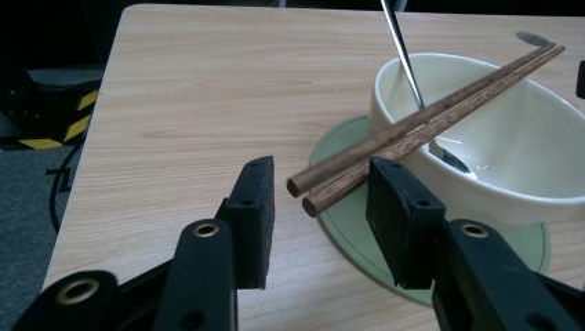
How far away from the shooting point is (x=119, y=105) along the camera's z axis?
229mm

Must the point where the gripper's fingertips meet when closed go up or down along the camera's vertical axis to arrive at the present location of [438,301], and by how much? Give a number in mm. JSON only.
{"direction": "down", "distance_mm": 25}

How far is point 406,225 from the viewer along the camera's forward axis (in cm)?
7.3

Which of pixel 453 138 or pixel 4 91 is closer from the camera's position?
pixel 453 138

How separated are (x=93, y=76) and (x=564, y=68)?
5.295 feet

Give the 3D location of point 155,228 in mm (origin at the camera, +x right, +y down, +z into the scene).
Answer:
(-77, 35, 166)

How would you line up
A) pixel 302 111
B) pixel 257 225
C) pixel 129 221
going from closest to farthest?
pixel 257 225, pixel 129 221, pixel 302 111

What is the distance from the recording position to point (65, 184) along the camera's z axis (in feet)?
3.09

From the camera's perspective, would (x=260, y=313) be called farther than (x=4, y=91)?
No

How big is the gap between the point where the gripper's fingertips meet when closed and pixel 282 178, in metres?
0.09

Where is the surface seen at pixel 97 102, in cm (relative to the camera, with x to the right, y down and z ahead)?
(-15.1, -4.9, 22.9)

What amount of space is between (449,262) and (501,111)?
17.7cm

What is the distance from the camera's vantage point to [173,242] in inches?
6.38

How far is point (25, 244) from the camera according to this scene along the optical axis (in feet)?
2.64

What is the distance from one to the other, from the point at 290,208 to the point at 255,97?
11.6 cm

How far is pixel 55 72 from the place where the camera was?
4.404ft

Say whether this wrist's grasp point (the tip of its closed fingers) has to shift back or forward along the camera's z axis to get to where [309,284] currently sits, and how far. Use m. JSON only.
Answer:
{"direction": "forward", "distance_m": 0.042}

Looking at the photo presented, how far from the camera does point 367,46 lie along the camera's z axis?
13.85 inches

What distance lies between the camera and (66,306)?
0.168ft

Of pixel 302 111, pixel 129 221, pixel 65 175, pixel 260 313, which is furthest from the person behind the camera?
pixel 65 175

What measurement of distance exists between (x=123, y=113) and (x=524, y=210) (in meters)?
0.25

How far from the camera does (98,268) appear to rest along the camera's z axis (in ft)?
0.49

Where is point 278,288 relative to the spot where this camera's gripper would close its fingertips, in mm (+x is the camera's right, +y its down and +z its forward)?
(-17, 55, 38)

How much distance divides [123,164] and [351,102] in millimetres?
188

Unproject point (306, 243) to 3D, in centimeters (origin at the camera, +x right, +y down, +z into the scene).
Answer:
(0.8, 4.4, 17.1)

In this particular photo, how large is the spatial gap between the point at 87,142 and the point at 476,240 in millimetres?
228

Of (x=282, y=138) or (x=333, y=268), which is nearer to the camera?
(x=333, y=268)
